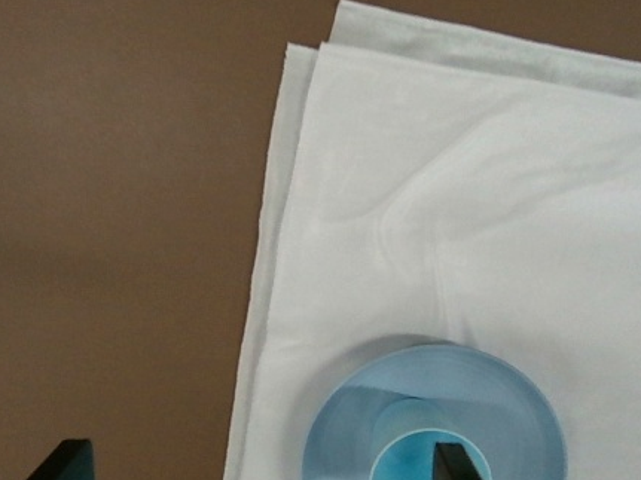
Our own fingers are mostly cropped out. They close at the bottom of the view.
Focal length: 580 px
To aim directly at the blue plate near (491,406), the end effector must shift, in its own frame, down.
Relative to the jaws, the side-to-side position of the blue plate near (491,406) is 154 mm to the right.
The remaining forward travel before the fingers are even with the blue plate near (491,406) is 263 mm.
